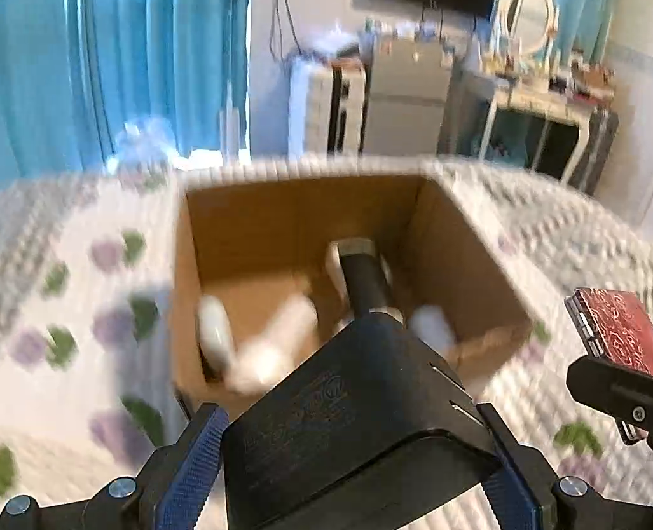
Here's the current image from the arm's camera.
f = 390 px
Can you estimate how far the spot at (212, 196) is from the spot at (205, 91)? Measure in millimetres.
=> 1908 mm
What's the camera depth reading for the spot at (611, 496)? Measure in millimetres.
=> 200 mm
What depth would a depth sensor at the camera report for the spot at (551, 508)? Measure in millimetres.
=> 58 mm
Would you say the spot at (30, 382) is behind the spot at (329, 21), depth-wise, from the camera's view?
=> no
